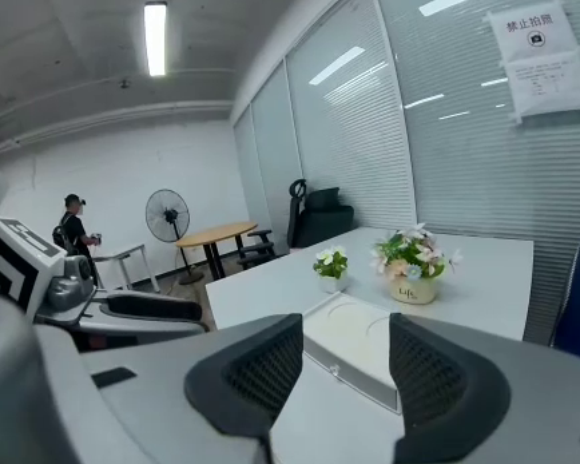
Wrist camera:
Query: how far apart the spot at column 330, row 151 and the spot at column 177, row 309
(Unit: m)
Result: It's about 1.45 m.
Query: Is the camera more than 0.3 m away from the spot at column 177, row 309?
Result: No.
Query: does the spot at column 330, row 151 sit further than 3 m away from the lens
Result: No.
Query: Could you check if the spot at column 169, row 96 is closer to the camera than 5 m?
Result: Yes.
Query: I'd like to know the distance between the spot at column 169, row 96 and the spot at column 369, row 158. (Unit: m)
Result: Close to 3.68 m.
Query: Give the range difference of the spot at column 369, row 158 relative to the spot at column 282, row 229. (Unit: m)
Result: My estimate is -1.46 m.
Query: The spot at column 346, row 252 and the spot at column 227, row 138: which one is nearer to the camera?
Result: Should be the spot at column 346, row 252.
